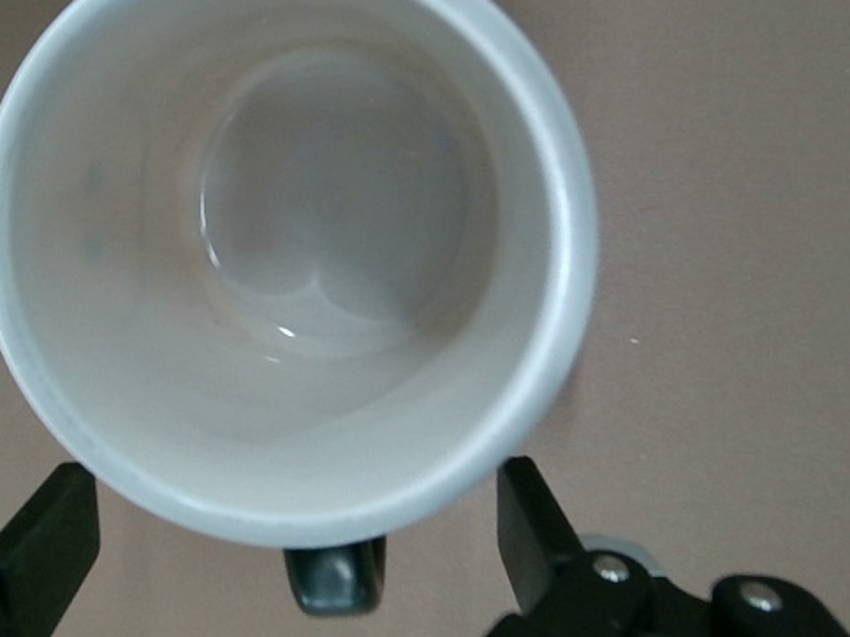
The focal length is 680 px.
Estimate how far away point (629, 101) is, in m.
0.18
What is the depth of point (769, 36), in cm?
17.6
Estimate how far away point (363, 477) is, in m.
0.11
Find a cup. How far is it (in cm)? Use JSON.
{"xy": [287, 222], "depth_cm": 19.0}
